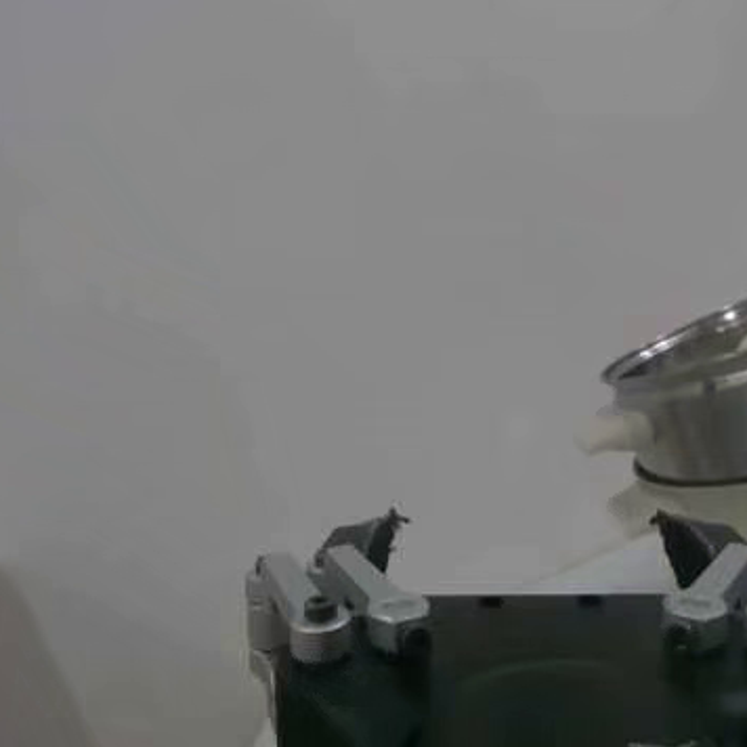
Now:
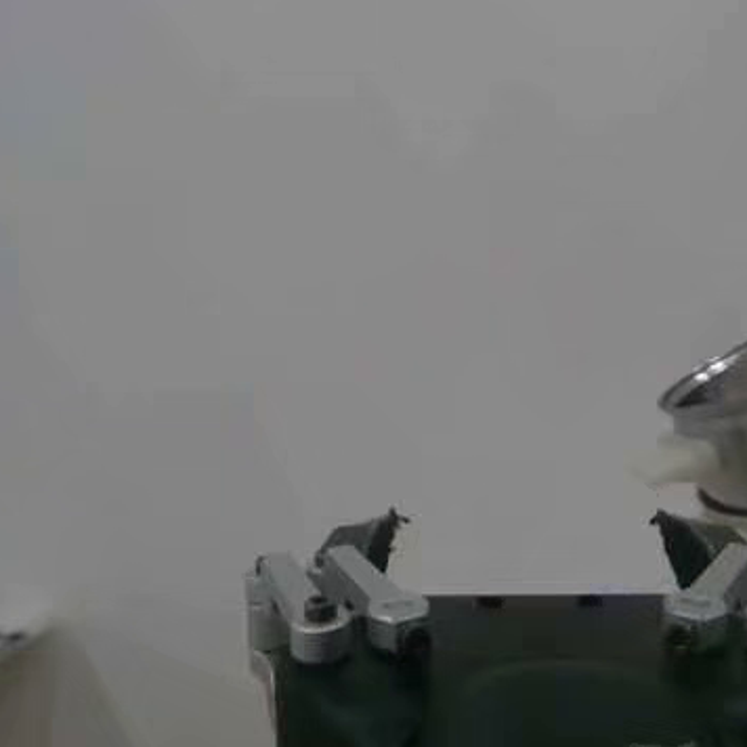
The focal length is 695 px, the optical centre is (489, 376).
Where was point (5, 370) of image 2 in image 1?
out of view
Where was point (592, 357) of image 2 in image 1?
[547, 330]
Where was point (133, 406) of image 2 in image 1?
[82, 350]
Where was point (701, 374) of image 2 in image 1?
[646, 351]
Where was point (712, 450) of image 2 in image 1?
[646, 421]
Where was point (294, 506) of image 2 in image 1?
[243, 460]
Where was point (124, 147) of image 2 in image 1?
[83, 86]
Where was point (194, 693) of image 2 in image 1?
[133, 640]
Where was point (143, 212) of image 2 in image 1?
[101, 154]
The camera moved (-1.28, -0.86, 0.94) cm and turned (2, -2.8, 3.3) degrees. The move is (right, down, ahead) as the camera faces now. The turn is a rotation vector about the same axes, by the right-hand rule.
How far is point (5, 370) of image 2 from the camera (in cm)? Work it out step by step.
Same point in image 1: out of view, so can't triangulate
Depth by eye ≈ 66.8 cm
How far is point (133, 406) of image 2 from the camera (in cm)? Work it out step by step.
Same point in image 1: (82, 350)
Lens distortion: small
Without the rotation = (82, 350) rotated by (-2, 2.8, -3.3) degrees = (126, 397)
Disparity in y = 397 − 406 = -9 px, too small to triangulate
Depth by eye ≈ 68.2 cm
